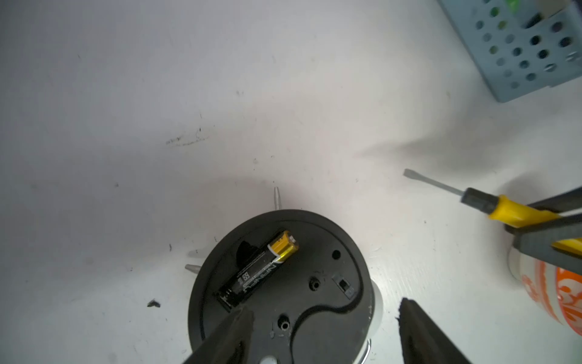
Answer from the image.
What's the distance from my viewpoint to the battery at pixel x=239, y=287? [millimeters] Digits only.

133

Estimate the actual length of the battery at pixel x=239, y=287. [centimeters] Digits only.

6.1

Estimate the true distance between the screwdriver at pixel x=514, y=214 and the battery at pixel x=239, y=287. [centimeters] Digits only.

19.3

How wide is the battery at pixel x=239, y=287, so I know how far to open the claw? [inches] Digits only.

0.6

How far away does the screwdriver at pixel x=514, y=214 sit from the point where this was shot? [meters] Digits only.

0.140

